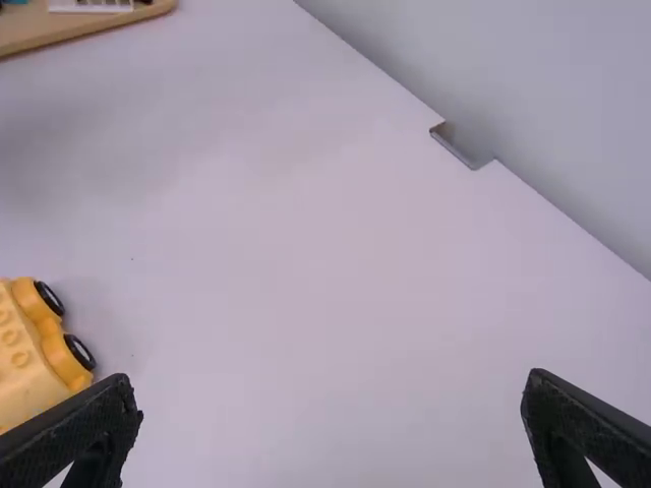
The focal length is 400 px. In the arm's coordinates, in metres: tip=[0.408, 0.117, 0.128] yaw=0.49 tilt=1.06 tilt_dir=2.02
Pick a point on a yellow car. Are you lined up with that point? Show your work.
Yellow car: at (46, 363)
Spot straight below the gripper: (310, 469)
Gap right in the image ≈ -0.151 m
Gap up in the image ≈ 0.049 m
Image right, in the arm's axes = (cos(yaw), sin(yaw)) = (cos(0.49), sin(0.49)) = (0.882, 0.471)
Image up, in the arm's axes = (-sin(yaw), cos(yaw)) = (-0.471, 0.882)
Move = gap right × image right + gap up × image up = -0.151 × (0.882, 0.471) + 0.049 × (-0.471, 0.882) = (-0.156, -0.028) m
Goal = tip + move = (0.408, 0.117) + (-0.156, -0.028) = (0.252, 0.089) m
Length of the move = √((-0.156)² + (-0.028)²) = 0.158 m
Lined up (within 0.02 m)? 0.158 ≥ 0.02, so no
